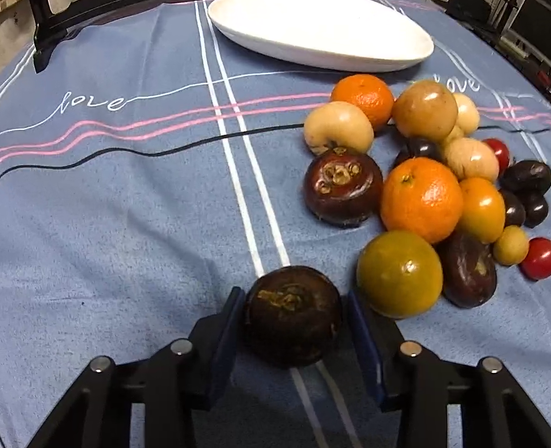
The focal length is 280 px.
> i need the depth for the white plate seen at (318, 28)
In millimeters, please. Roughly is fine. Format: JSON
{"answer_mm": 275}
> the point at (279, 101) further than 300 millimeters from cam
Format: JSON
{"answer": false}
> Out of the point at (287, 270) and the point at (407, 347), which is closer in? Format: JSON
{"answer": "point at (407, 347)"}
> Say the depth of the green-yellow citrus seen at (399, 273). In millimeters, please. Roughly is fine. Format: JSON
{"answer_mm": 106}
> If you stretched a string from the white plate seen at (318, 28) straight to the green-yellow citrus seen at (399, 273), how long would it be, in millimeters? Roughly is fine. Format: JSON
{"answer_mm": 304}
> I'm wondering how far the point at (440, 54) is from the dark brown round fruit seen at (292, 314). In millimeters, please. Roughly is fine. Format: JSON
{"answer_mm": 373}
